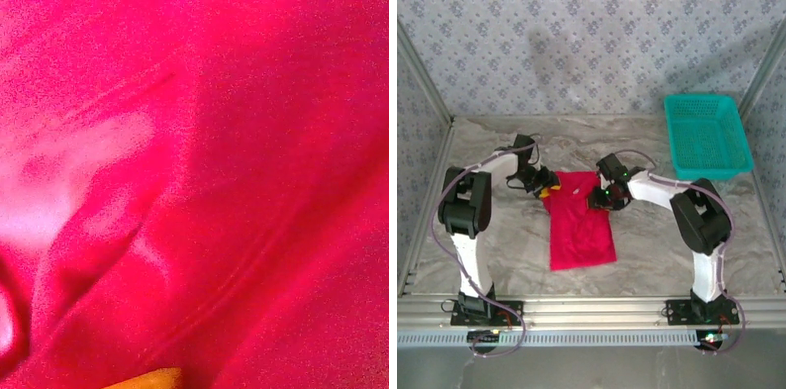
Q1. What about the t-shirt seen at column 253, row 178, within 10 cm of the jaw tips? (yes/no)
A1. yes

